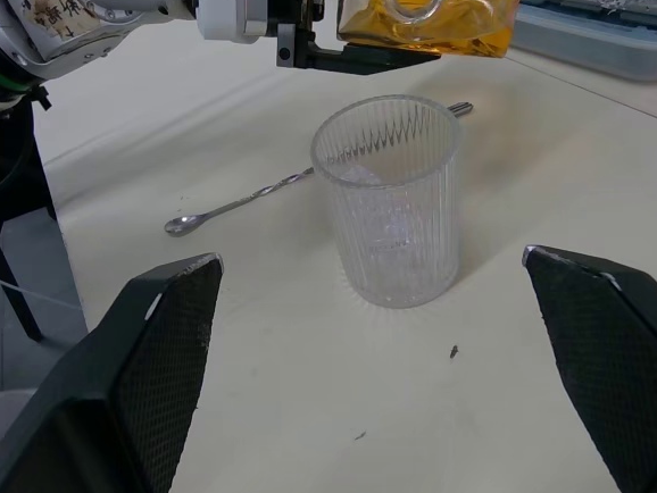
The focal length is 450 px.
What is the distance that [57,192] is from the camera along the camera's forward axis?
0.381 m

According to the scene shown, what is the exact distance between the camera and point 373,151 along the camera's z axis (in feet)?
0.774

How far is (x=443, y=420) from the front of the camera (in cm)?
20.6

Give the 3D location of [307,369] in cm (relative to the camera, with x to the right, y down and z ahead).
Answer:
(-1.1, 6.4, 23.6)

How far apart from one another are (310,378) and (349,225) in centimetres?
8.4

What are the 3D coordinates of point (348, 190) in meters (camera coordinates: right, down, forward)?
(0.008, -0.024, 0.187)

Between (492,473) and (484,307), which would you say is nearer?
(492,473)

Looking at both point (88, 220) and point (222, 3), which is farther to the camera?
point (88, 220)

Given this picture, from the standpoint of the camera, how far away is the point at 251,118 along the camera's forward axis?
0.401 meters

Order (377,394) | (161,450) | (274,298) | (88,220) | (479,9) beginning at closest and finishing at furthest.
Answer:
(161,450) < (479,9) < (377,394) < (274,298) < (88,220)

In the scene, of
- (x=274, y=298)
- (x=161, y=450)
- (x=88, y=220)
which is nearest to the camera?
(x=161, y=450)

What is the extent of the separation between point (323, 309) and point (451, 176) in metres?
0.110

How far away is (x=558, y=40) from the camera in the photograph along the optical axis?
1.139ft

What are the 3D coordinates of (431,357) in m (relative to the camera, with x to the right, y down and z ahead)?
(0.052, 0.056, 0.227)

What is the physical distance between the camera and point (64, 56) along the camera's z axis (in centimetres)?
27.0

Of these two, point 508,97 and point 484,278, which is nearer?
point 484,278

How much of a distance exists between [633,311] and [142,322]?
75 mm

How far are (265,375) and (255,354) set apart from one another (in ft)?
0.047

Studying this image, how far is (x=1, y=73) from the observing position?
0.890 ft

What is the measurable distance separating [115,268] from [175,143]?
0.140 metres

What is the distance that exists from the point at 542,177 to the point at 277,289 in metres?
0.185

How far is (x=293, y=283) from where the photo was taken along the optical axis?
0.897 ft

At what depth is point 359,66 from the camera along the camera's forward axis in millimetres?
237
